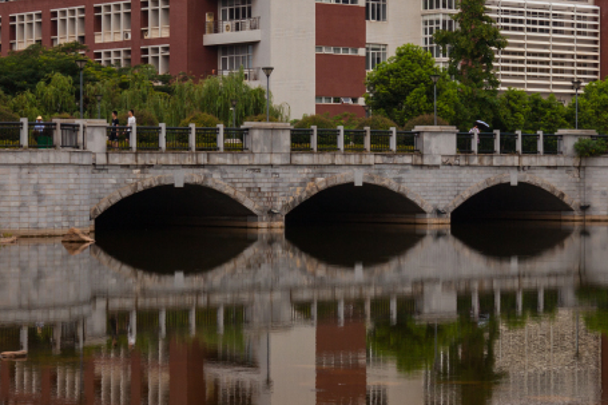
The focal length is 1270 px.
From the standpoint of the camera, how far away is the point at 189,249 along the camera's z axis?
4002cm

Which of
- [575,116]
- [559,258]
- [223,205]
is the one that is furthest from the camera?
[575,116]

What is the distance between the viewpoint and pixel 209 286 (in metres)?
29.2

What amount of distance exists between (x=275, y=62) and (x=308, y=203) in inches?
782

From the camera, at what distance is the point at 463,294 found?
28122mm

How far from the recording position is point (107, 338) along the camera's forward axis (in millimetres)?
21077

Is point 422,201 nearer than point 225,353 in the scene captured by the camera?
No

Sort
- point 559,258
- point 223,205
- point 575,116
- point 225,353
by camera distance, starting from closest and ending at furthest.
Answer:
point 225,353, point 559,258, point 223,205, point 575,116

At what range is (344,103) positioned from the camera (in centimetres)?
7636

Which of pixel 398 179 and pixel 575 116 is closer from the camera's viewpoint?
pixel 398 179

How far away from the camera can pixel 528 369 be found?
18.4 m

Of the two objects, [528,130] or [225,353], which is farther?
[528,130]

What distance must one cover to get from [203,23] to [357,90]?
34.4 ft

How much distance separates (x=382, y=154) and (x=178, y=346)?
28.9m

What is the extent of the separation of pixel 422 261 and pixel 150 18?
4647 centimetres

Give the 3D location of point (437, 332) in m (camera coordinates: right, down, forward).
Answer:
(2.34, 2.27, 22.36)

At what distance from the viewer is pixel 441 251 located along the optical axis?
40.0 metres

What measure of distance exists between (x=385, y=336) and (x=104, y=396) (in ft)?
22.4

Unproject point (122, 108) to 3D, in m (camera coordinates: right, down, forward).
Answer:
(-8.53, -4.40, 59.80)

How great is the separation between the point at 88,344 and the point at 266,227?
25821 mm

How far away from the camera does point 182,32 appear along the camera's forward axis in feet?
253

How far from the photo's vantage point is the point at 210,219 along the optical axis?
49282 millimetres

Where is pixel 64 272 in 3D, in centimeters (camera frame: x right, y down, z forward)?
(-585, 169, 3134)
